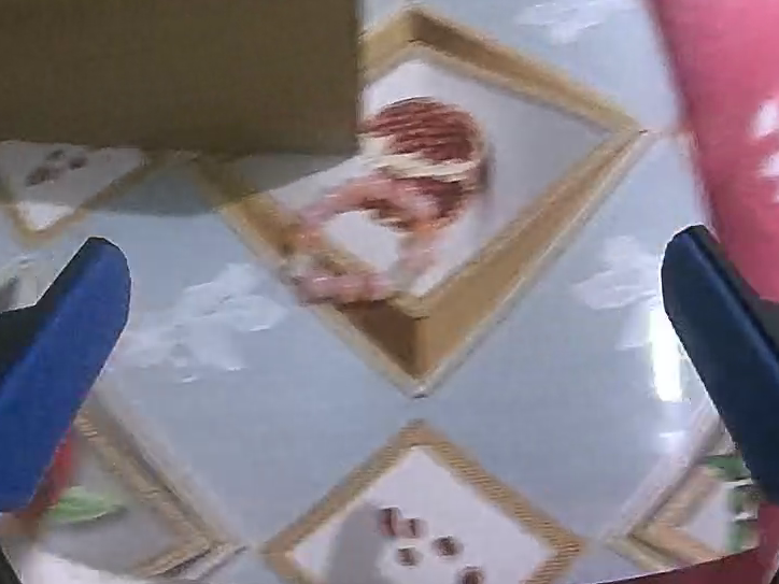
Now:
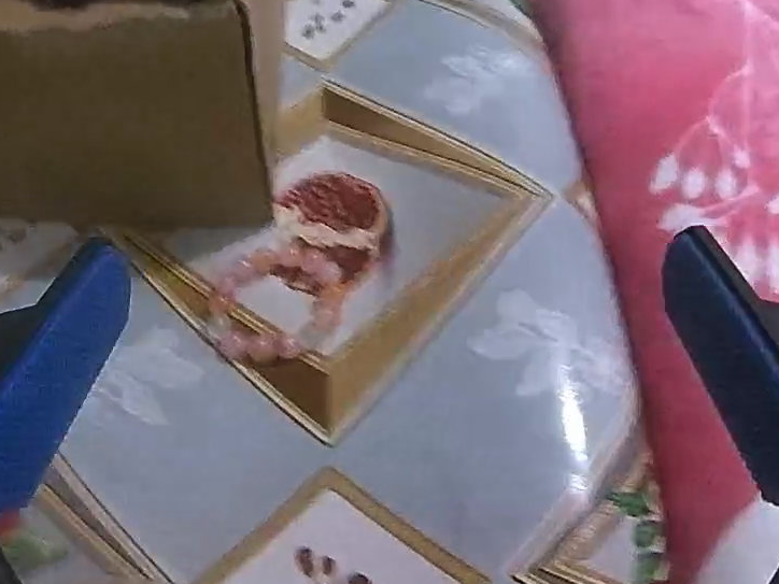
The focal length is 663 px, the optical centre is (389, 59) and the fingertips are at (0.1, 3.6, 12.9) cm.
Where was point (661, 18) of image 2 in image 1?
out of view
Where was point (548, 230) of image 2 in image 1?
[651, 171]
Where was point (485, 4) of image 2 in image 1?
out of view
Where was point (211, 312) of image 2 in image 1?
[292, 249]
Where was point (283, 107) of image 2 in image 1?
[368, 27]
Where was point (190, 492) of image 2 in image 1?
[267, 445]
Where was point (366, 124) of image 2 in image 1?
[457, 48]
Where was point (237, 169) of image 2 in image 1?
[320, 93]
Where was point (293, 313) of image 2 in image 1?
[382, 251]
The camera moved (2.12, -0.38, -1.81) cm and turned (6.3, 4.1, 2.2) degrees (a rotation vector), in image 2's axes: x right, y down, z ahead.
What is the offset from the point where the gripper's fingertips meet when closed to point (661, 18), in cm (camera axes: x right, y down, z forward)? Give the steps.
In image 1: out of view, so can't triangulate
Depth by eye ≈ 33.5 cm
Right of the camera ≈ 14.6 cm
Down from the camera ≈ -2.2 cm
Offset = (right, down, depth) - fingertips = (14.6, -2.2, 33.5) - (0.1, 3.6, 12.9) = (14.5, -5.8, 20.6) cm
Between the fingers? no
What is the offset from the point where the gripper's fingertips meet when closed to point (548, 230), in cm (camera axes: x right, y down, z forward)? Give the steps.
In image 1: (651, 171)
Lens distortion: too large to triangulate
Depth by eye ≈ 25.2 cm
Right of the camera ≈ 6.3 cm
Down from the camera ≈ 6.8 cm
Offset = (right, down, depth) - fingertips = (6.3, 6.8, 25.2) - (0.1, 3.6, 12.9) = (6.2, 3.2, 12.3) cm
Between the fingers? no
